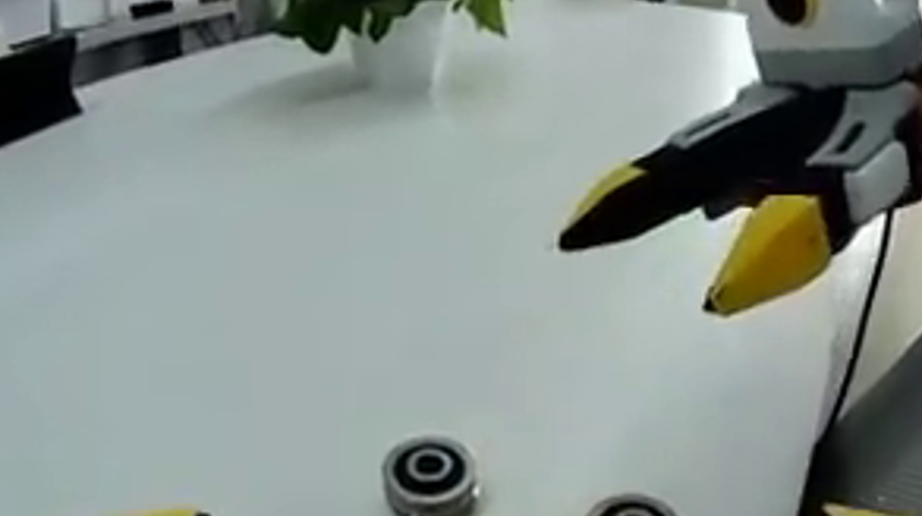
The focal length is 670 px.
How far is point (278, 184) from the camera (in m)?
0.599
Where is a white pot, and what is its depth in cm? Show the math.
Pixel: (401, 64)
Edges: (354, 48), (445, 48)
Apparent size = 445 − 354 = 91 px
True size ≈ 12.9 cm
Distance = focal length × true size ÷ apparent size = 670 × 12.9 ÷ 91 = 95.0 cm
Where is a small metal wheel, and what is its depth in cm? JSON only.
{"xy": [429, 473], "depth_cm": 26.8}
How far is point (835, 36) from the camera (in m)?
0.246
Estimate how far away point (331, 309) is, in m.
0.416
